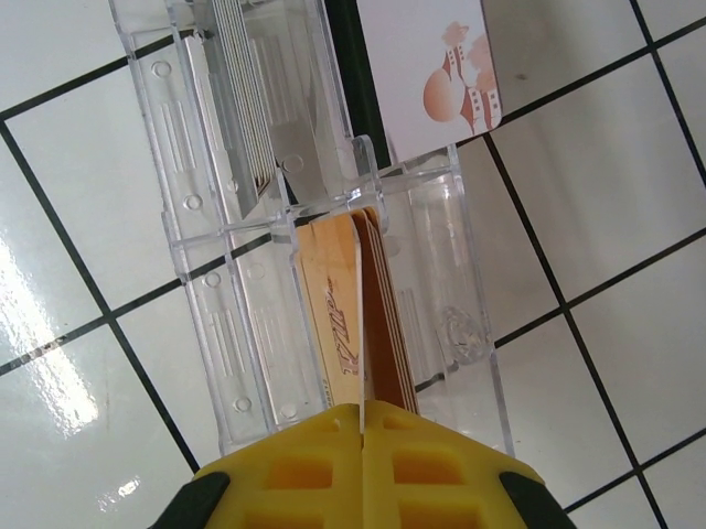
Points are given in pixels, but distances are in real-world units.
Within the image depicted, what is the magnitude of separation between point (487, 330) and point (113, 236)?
18.4 centimetres

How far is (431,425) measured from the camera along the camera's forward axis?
7.8cm

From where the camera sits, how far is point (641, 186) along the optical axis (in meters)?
0.23

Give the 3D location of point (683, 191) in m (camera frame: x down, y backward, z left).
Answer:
(-0.041, -0.227, -0.174)

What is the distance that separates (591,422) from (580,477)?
3.0 cm

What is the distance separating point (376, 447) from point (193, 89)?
186mm

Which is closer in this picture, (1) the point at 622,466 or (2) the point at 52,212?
(2) the point at 52,212

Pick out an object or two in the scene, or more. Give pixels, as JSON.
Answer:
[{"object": "orange card", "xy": [356, 309]}]

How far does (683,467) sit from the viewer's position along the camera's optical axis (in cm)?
23.5

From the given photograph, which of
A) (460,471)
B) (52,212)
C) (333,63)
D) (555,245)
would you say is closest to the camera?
(460,471)

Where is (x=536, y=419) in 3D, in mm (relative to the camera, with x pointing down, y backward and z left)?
(78, -225, -96)

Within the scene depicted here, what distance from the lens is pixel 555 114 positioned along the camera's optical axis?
218mm

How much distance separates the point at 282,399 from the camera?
20.8 centimetres

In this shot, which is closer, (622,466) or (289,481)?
(289,481)

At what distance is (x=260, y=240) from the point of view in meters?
0.20

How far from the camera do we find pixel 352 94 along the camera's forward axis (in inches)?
4.98

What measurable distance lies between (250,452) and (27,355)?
0.18m

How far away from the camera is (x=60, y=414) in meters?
0.20
